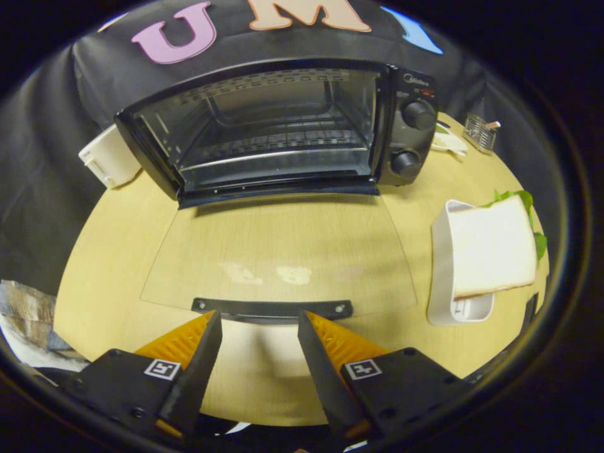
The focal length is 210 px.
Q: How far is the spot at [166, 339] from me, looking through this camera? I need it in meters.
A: about 0.08m
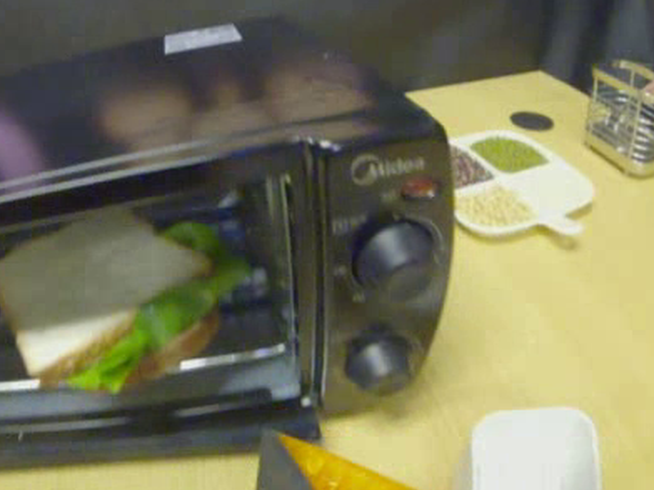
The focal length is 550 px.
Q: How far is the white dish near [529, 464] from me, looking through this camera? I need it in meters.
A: about 0.24m
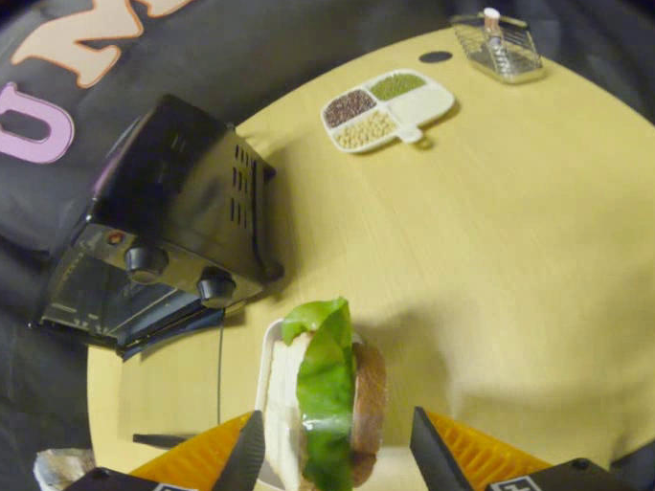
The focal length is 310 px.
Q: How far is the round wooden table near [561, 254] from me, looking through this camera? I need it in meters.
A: about 0.19m
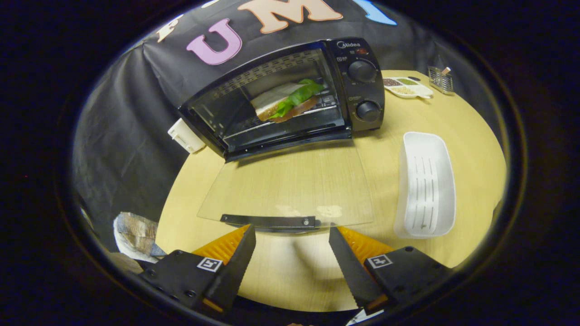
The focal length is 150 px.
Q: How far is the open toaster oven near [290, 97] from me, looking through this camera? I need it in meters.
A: about 0.20m
